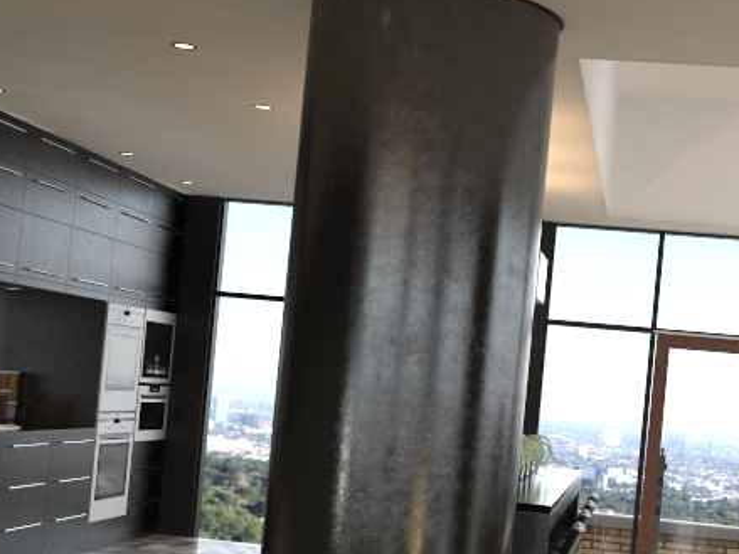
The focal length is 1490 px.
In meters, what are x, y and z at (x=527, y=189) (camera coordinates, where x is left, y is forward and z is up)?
(-0.50, 4.73, 0.28)

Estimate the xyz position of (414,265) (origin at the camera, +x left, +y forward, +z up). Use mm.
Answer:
(-137, 4471, 34)

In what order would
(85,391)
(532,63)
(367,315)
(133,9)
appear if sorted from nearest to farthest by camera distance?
(367,315), (532,63), (133,9), (85,391)

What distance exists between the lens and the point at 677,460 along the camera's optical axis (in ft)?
33.7

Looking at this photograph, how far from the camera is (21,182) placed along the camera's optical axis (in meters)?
8.17

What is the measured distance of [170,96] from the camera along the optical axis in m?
7.03

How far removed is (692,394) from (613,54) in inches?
214

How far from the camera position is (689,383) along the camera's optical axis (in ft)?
33.8

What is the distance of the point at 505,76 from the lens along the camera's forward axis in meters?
4.63

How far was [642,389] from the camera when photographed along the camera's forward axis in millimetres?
10449

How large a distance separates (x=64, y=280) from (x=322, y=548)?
4.83m

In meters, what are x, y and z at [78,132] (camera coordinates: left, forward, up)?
(1.63, 8.45, 0.81)

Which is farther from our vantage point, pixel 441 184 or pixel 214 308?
pixel 214 308

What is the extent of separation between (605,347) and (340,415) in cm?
635

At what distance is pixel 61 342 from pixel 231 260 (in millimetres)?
1811

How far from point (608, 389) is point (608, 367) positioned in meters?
0.16

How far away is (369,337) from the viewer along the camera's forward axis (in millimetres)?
4434

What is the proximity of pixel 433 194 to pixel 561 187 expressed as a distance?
14.5 feet

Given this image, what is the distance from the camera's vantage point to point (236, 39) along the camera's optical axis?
5663 mm

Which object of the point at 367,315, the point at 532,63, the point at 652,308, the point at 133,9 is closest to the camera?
the point at 367,315

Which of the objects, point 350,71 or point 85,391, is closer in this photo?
point 350,71

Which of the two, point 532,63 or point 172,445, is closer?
point 532,63

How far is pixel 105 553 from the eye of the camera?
31.5 feet
